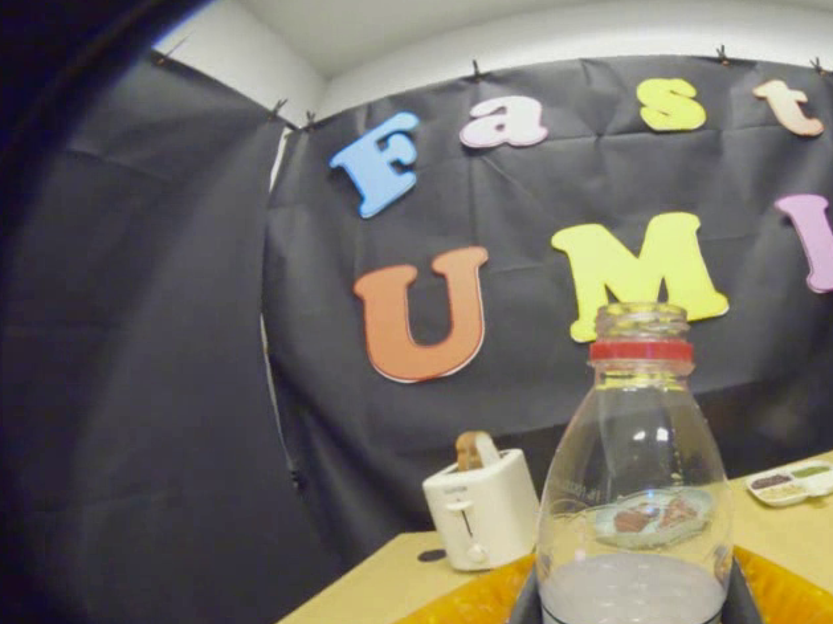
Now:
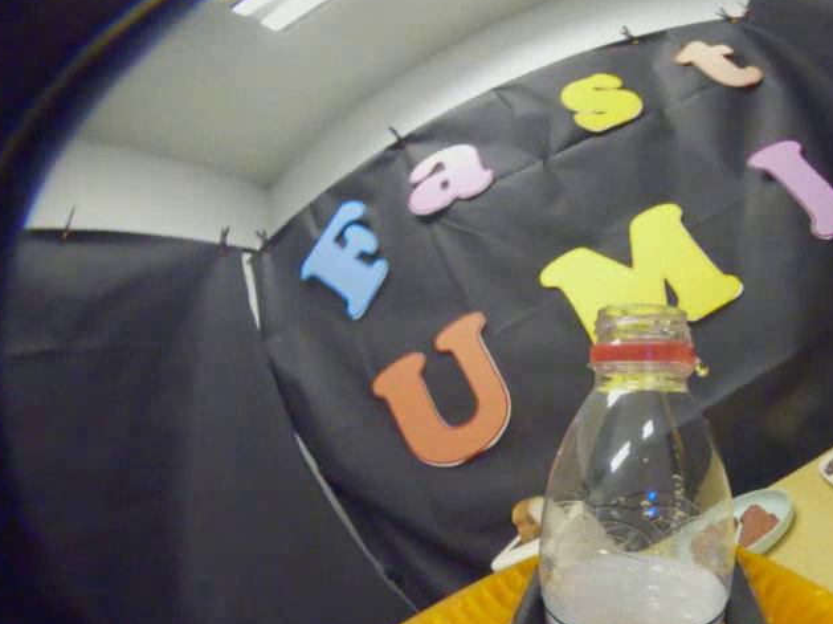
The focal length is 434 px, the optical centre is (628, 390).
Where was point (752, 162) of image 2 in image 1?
[779, 204]
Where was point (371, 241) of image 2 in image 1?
[410, 154]
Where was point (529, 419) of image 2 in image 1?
[494, 360]
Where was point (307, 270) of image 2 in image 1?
[338, 160]
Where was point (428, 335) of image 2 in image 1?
[428, 254]
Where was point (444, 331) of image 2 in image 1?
[445, 255]
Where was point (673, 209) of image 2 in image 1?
[692, 220]
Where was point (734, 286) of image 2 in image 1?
[721, 305]
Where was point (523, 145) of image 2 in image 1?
[585, 117]
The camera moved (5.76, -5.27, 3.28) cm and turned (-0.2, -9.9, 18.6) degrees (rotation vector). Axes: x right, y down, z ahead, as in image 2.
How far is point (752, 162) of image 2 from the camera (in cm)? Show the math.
Match in image 1: (779, 204)
Lens distortion: too large to triangulate
Depth by eye ≈ 83.2 cm
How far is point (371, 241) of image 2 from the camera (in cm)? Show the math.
Match in image 1: (410, 154)
Lens distortion: too large to triangulate
Depth by eye ≈ 92.6 cm
